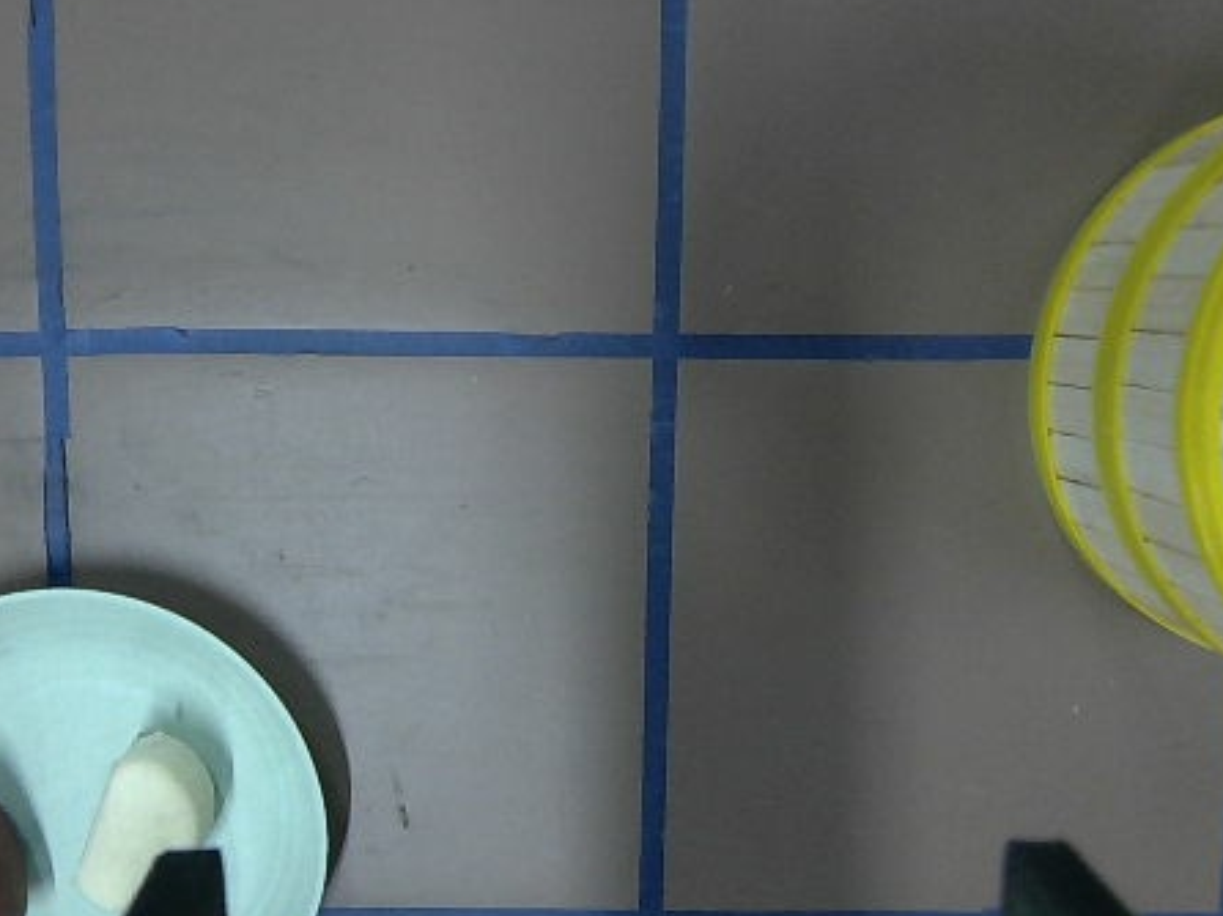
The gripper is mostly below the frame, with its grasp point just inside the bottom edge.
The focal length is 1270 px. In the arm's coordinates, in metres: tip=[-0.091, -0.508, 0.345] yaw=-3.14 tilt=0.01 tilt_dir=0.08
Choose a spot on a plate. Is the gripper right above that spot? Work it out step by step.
Plate: at (20, 697)
Spot straight below the gripper: (551, 473)
Offset right in the image ≈ -0.214 m
Offset up in the image ≈ -0.090 m
Image right, in the arm's axes = (cos(yaw), sin(yaw)) = (cos(-3.14), sin(-3.14)) = (-1.000, -0.002)
Image up, in the arm's axes = (-sin(yaw), cos(yaw)) = (0.002, -1.000)
Move = offset right × image right + offset up × image up = -0.214 × (-1.000, -0.002) + (-0.090) × (0.002, -1.000) = (0.214, 0.090) m
New position = tip + move = (-0.091, -0.508) + (0.214, 0.090) = (0.123, -0.418) m
Distance to move = √(0.214² + 0.090²) = 0.232 m
Lined up (within 0.02 m)? 0.232 ≥ 0.02, so no
